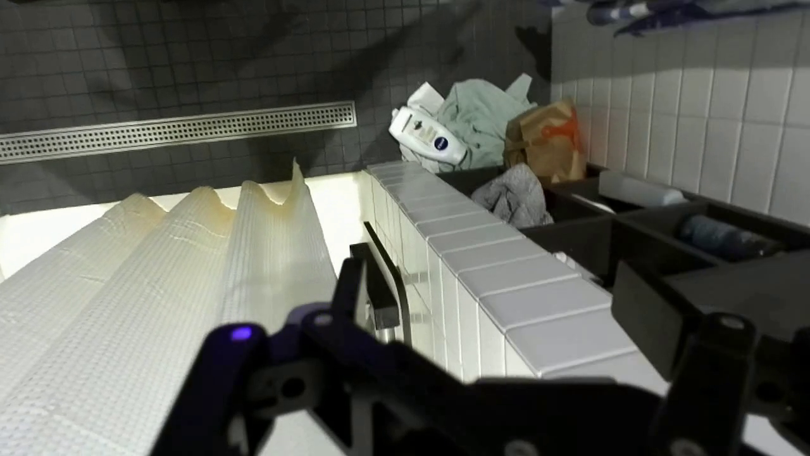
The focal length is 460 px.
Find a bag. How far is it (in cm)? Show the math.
Pixel: (544, 146)
Edges: (503, 154), (578, 138)
Size in the image = sqrt((578 - 503)^2 + (154 - 138)^2) = 77 px
True size: about 23.0 cm
Distance from the camera = focal length * true size / size in the image = 460 * 23.0 / 77 = 137.4 cm
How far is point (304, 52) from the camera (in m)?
1.46
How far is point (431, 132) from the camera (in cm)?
152.6
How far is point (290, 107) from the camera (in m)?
1.50
